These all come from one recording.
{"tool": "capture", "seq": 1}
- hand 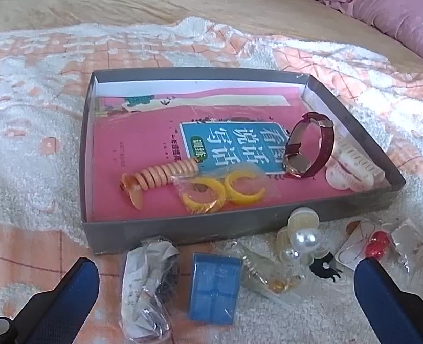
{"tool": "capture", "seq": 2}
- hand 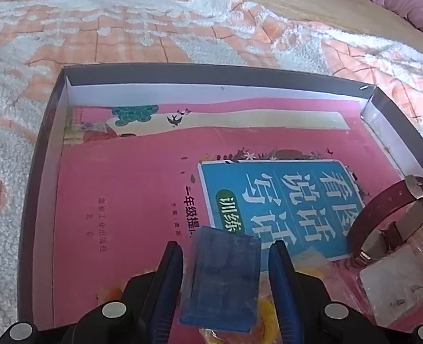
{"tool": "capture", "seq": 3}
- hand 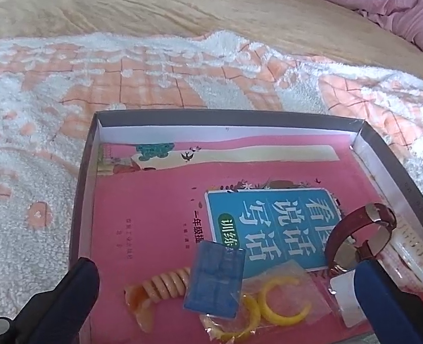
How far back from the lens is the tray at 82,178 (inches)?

8.9 inches.

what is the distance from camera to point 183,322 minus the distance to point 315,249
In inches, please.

-2.2 inches.

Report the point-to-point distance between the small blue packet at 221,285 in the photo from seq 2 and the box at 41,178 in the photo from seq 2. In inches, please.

4.4 inches.

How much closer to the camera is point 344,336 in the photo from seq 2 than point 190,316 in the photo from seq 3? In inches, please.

5.0 inches.

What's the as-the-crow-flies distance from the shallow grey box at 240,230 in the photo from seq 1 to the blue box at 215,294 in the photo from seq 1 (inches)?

2.7 inches.

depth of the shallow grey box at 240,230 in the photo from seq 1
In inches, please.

9.6 inches.

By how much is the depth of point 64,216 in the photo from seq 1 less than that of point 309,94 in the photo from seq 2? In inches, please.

1.6 inches.

